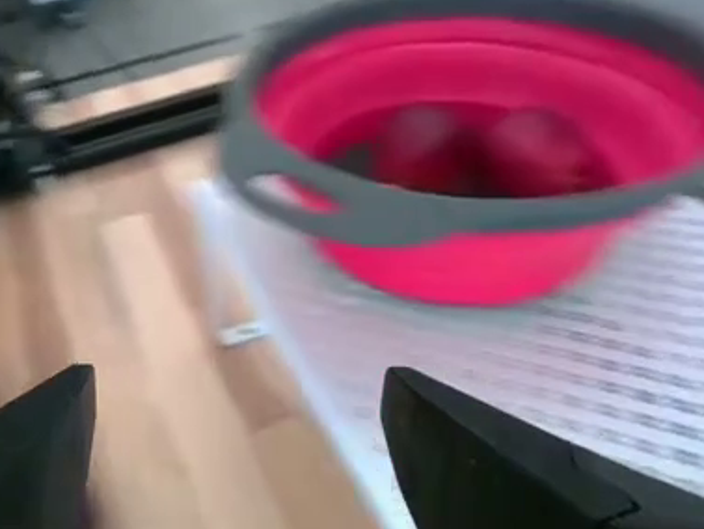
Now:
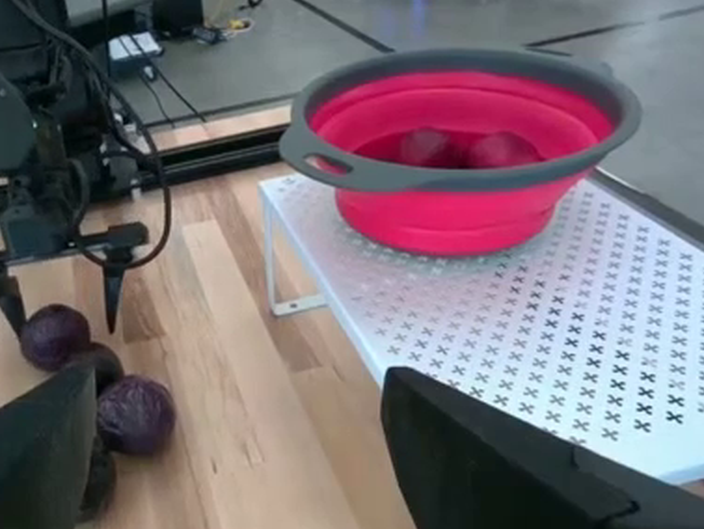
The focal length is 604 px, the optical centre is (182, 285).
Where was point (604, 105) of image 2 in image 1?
[699, 67]
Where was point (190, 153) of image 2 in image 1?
[109, 126]
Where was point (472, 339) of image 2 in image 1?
hidden
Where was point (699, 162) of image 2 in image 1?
hidden
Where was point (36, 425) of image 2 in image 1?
on the gripper
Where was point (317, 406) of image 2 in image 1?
[289, 486]
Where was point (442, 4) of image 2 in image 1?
out of view
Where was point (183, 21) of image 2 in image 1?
out of view
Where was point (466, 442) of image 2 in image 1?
on the gripper
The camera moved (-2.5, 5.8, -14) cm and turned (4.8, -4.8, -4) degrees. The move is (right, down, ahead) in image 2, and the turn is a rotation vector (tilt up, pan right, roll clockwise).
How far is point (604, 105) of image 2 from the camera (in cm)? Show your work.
Match in image 1: (699, 67)
Lens distortion: small
Without the rotation = (699, 67) rotated by (-4.8, 4.8, 4) degrees = (792, 148)
Parallax in x = 792 − 604 = 188 px
Pixels from centre = 792 − 182 = 610 px
Depth = (focal length × move right − pixels from centre × move ahead) / parallax = (604 × (-2.5) − 610 × (-14)) / 188 = (-1510 − (-8540)) / 188 = 7030 / 188 = 37.4 cm
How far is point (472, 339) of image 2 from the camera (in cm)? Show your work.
Match in image 1: hidden, so can't triangulate
Depth by eye ≈ 33.4 cm
